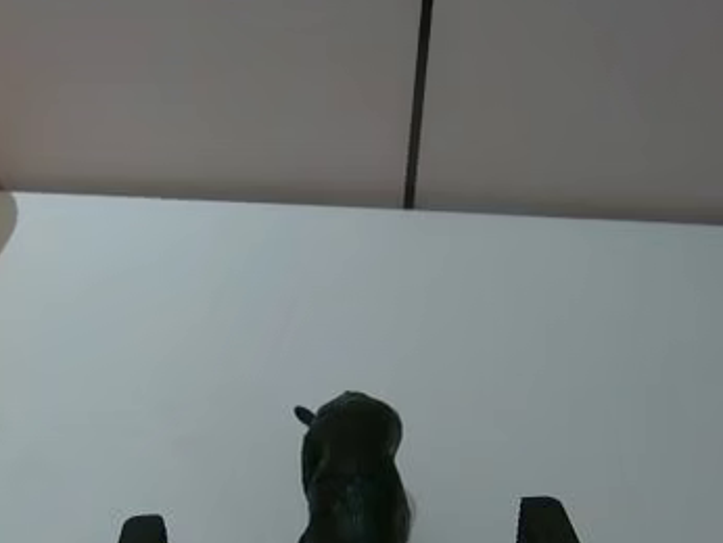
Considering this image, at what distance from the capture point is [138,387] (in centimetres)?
26.9

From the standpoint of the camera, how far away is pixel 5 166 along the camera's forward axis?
14.14 inches

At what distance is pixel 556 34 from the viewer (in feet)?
1.027

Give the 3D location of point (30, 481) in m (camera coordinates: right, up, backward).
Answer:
(-0.099, -0.062, -0.236)

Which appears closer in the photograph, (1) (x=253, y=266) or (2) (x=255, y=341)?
(2) (x=255, y=341)

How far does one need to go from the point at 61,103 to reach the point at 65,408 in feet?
0.463

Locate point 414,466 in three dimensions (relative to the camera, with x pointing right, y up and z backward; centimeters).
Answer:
(1.6, -6.0, -25.1)

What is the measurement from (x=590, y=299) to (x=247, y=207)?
145 mm

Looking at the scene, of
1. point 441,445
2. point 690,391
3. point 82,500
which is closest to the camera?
point 82,500

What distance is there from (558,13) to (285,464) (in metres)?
0.188

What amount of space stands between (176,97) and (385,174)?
91mm

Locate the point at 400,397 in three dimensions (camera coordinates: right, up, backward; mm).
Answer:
(13, -43, -274)

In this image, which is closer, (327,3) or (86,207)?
(327,3)

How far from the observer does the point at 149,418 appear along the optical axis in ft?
0.849

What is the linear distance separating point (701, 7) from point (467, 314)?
135 mm

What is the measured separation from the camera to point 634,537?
234 mm

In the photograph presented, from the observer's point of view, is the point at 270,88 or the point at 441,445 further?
the point at 270,88

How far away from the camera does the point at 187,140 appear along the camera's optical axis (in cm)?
34.9

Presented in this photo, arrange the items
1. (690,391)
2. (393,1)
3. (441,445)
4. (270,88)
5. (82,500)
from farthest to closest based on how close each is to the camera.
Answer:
(270,88)
(393,1)
(690,391)
(441,445)
(82,500)

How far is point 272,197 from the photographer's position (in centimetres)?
36.3

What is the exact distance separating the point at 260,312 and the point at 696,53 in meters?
0.186

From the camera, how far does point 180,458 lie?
24.7 centimetres

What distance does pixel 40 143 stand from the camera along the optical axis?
13.84 inches
